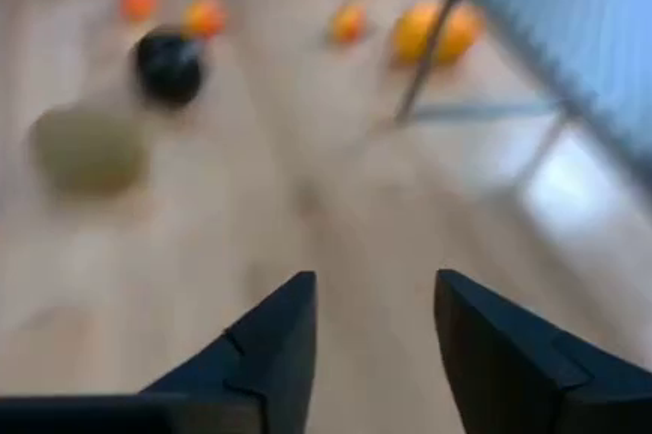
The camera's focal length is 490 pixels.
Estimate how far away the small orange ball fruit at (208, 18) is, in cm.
45.5
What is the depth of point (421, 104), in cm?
46.7
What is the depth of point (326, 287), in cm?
31.7
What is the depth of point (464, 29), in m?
0.492
